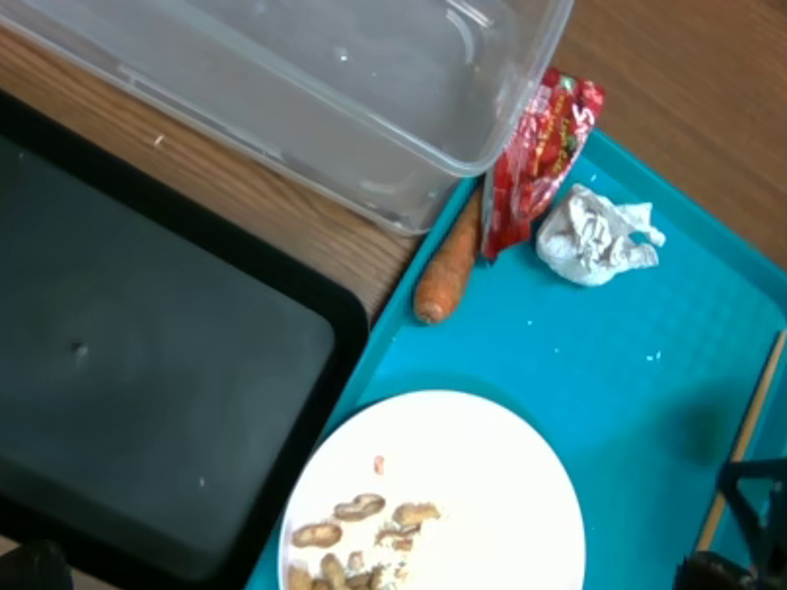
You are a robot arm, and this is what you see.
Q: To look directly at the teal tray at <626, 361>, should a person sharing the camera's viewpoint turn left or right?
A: right
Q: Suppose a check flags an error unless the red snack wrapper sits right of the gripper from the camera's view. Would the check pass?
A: yes
